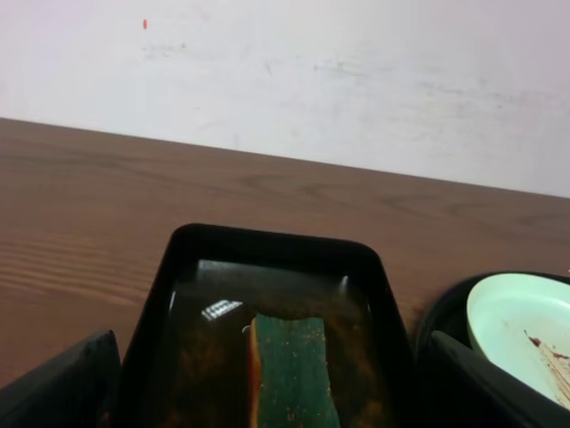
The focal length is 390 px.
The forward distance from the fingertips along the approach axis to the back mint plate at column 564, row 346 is 17.4 cm.
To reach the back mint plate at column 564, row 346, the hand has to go right.
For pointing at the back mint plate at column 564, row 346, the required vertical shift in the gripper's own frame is down.
